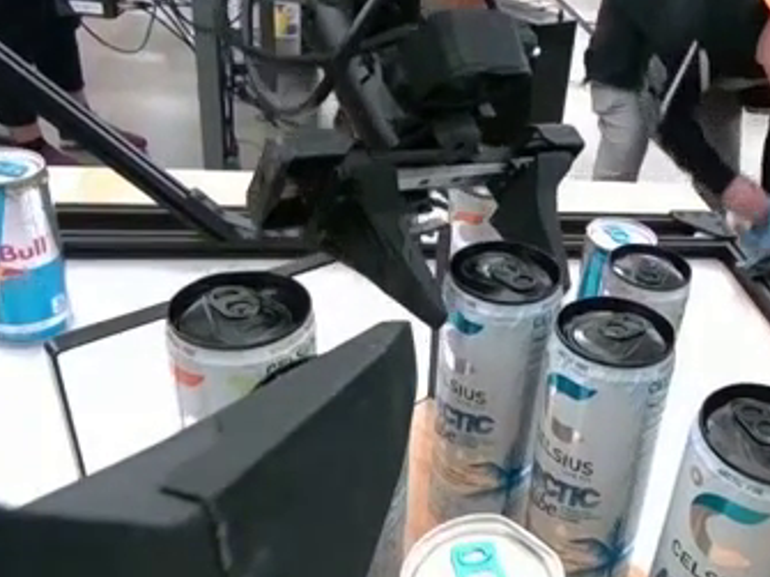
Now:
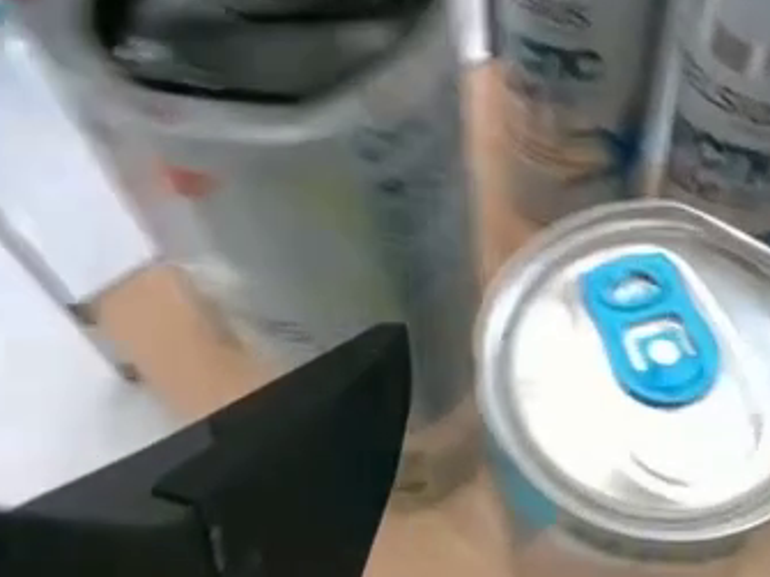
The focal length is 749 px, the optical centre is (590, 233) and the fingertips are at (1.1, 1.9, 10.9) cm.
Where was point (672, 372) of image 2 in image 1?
out of view
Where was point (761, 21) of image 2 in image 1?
[574, 418]
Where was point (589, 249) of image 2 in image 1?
[459, 536]
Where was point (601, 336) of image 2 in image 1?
out of view
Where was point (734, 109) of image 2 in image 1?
[563, 461]
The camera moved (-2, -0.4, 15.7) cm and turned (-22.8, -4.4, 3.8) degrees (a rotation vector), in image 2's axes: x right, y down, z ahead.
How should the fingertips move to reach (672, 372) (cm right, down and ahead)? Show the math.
Same point in image 1: out of view, so can't triangulate
Depth by eye ≈ 10.0 cm
Right of the camera = (x - centre x) * depth / focal length = (672 - 590) * 10.0 / 749 = 1.1 cm
Down from the camera = (y - centre y) * depth / focal length = (372 - 233) * 10.0 / 749 = 1.9 cm
From the fingertips = (right, down, depth) - fingertips = (1.1, 1.9, 10.0) - (1.1, 1.9, 10.9) = (0.0, 0.0, -0.9) cm
Is that point where the fingertips would close? yes
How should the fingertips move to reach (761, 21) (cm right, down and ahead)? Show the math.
Same point in image 1: (574, 418)
Lens distortion: small
Corrected for the turn = (574, 418) rotated by (22.8, 4.4, -3.8) degrees = (634, 114)
Disparity in x = 634 - 761 = -127 px
Pixels from centre = 634 - 590 = 44 px
Depth = (focal length * move right - pixels from centre * move ahead) / disparity = (749 * (-2) - 44 * 15.7) / (-127) = (-1498 - 690.8) / (-127) = -2188.8 / (-127) = 17.2 cm
Right of the camera = (x - centre x) * depth / focal length = (761 - 590) * 17.2 / 749 = 3.9 cm
Down from the camera = (y - centre y) * depth / focal length = (21 - 233) * 17.2 / 749 = -4.9 cm
From the fingertips = (right, down, depth) - fingertips = (3.9, -4.9, 17.2) - (1.1, 1.9, 10.9) = (2.8, -6.8, 6.3) cm
Is that point where the fingertips would close? no
